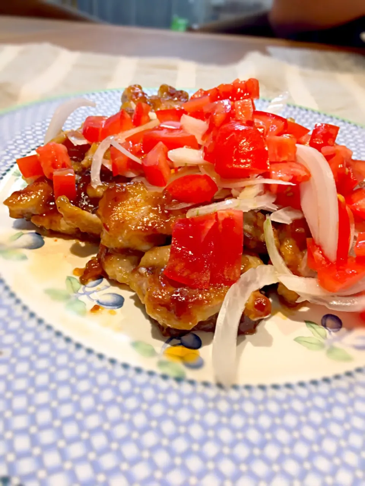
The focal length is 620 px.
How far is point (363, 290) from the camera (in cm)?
24.3
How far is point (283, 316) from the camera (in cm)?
24.7
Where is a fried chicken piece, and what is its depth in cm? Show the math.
Pixel: (183, 297)
Endpoints: (129, 280), (264, 316)
Apparent span = √((264 − 129)² + (316 − 280)²) = 140 px
Physical span ≈ 5.2 cm
Depth = focal length × physical span ÷ apparent span = 620 × 5.2 ÷ 140 = 23.0 cm
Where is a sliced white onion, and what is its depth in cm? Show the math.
Pixel: (319, 199)
Endpoints: (308, 146), (331, 261)
Apparent span = √((331 − 308)² + (261 − 146)²) = 117 px
Physical span ≈ 4.7 cm
Depth = focal length × physical span ÷ apparent span = 620 × 4.7 ÷ 117 = 24.9 cm
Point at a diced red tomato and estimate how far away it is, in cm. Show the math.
Pixel: (227, 248)
Endpoints: (224, 284), (231, 210)
Apparent span = √((231 − 224)² + (284 − 210)²) = 74 px
Physical span ≈ 2.9 cm
Depth = focal length × physical span ÷ apparent span = 620 × 2.9 ÷ 74 = 24.3 cm
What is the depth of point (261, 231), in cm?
25.1
